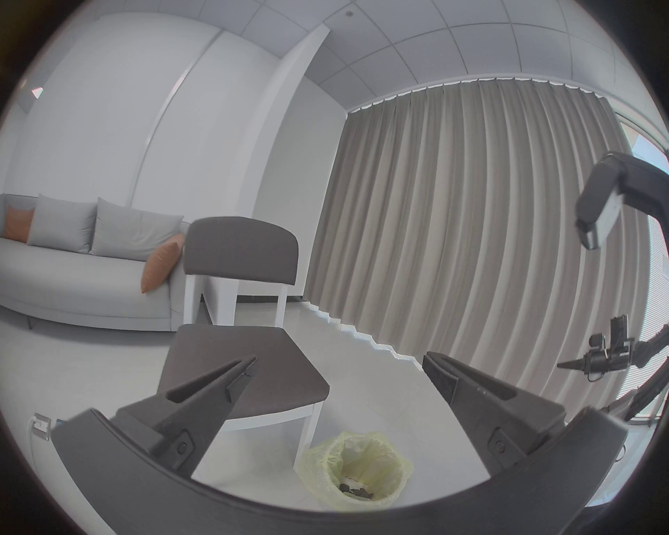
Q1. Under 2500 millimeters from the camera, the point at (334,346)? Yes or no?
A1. yes

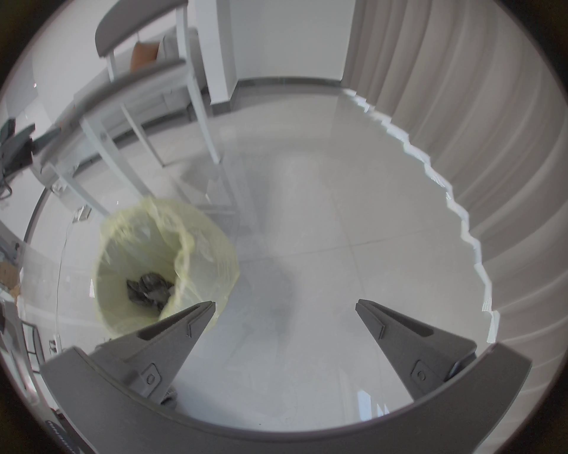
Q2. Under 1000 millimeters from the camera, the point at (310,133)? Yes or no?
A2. yes

